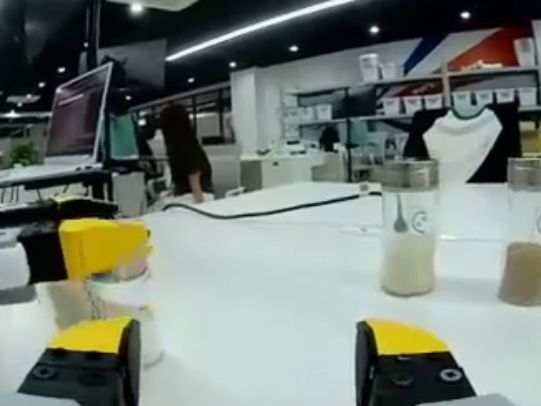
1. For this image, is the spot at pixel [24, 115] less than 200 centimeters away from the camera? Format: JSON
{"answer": false}
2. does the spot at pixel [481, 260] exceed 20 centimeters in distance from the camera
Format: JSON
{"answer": true}
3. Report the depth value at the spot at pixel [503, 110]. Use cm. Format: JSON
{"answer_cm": 92.5}
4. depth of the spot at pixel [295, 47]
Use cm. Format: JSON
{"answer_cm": 528.3}
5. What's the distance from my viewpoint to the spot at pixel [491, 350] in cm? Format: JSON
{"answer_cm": 19.0}
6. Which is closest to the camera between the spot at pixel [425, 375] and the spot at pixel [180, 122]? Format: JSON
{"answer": "spot at pixel [425, 375]"}
